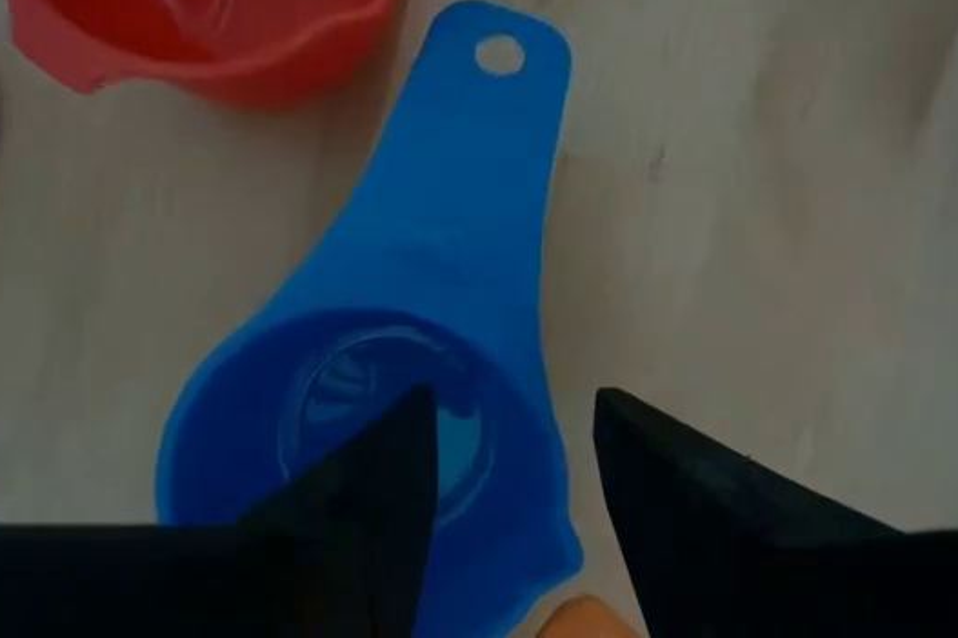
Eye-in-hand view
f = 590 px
If a robot that mixes up left and right were told to grab the one on the right in this view, which of the light blue cup @ (257,409) or the orange cup @ (102,35) would it grab?
The orange cup
After a horizontal flip of the image, would the light blue cup @ (257,409) sit on the right side of the orange cup @ (102,35)?
No
